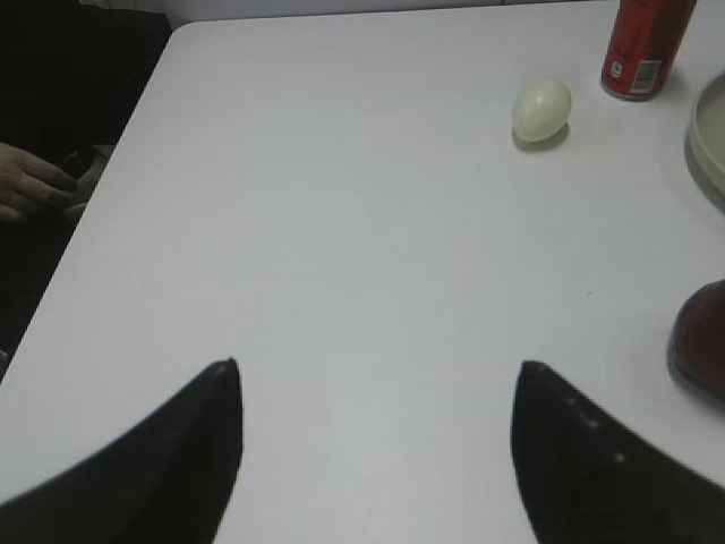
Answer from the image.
Give the depth of the point at (x=484, y=96) relative to the camera.
Answer: About 0.526 m
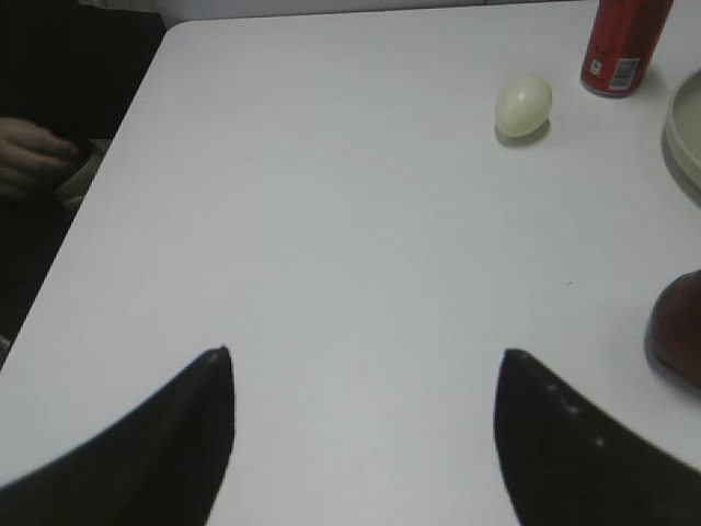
Give the depth of the point at (x=669, y=36) relative to the camera.
Answer: About 0.491 m
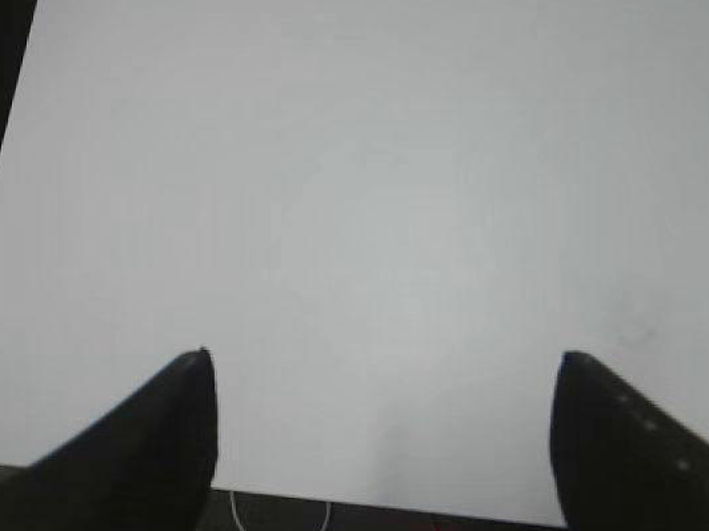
Give the depth of the point at (x=240, y=477) relative to the camera.
Answer: About 0.316 m
